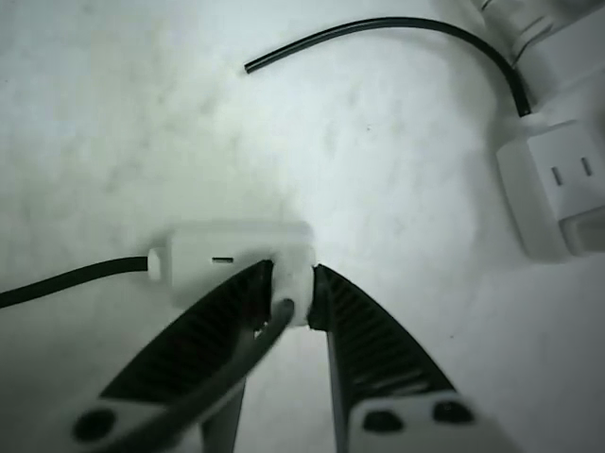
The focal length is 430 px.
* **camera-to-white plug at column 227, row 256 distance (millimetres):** 149
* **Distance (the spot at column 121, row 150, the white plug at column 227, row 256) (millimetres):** 57
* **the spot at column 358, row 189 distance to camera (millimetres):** 162
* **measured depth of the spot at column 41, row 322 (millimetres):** 155
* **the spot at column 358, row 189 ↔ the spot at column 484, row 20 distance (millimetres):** 79
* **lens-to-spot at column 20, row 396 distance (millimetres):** 153
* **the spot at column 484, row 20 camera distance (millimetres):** 163
